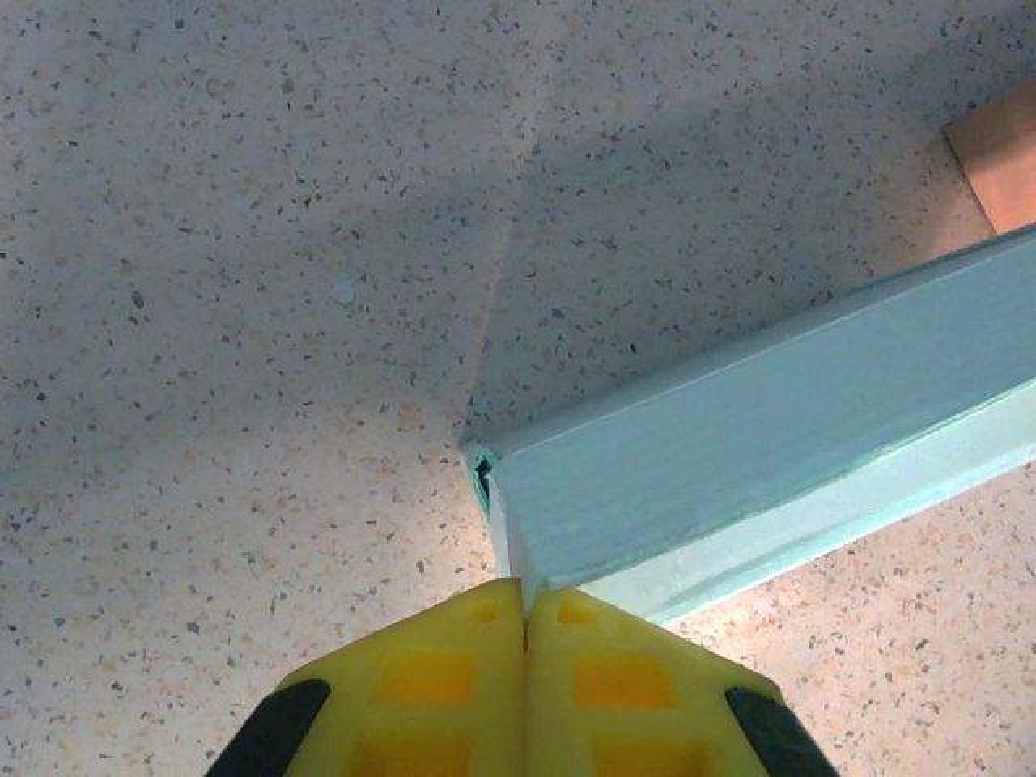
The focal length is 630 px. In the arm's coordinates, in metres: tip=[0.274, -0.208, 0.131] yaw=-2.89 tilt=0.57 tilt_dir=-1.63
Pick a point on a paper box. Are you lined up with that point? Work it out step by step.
Paper box: pixel (761, 437)
Where the gripper would land: (461, 514)
Offset right in the image: about 0.042 m
Offset up in the image: about 0.026 m
Image right, in the arm's axes = (cos(yaw), sin(yaw)) = (cos(-2.89), sin(-2.89)) = (-0.969, -0.249)
Image up, in the arm's axes = (-sin(yaw), cos(yaw)) = (0.249, -0.969)
Move = offset right * image right + offset up * image up = 0.042 * (-0.969, -0.249) + 0.026 * (0.249, -0.969) = (-0.034, -0.036) m
New position = tip + move = (0.274, -0.208) + (-0.034, -0.036) = (0.240, -0.244) m
Length of the move = sqrt((-0.034)^2 + (-0.036)^2) = 0.050 m
Lined up (within 0.02 m)? 0.050 >= 0.02, so no
